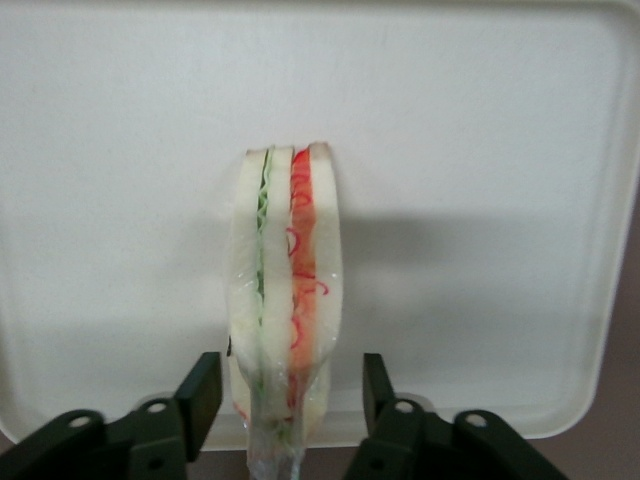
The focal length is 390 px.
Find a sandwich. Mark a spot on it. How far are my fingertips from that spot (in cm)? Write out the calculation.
Where the fingertips would meet: pixel (294, 369), depth ≈ 16.3 cm
Sandwich: pixel (285, 290), depth ≈ 15.6 cm
Forward = object depth - fingertip depth = 15.6 - 16.3 = -0.7 cm
Right of the fingertips ≈ -0.3 cm
Down from the fingertips ≈ -3.4 cm
Total distance = sqrt(forward^2 + right^2 + down^2) = sqrt((-0.7)^2 + (-0.3)^2 + (-3.4)^2) = 3.5 cm
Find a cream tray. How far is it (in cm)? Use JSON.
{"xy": [480, 150], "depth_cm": 22.0}
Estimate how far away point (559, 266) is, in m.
0.240
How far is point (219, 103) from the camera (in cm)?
20.7
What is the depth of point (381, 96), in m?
0.211
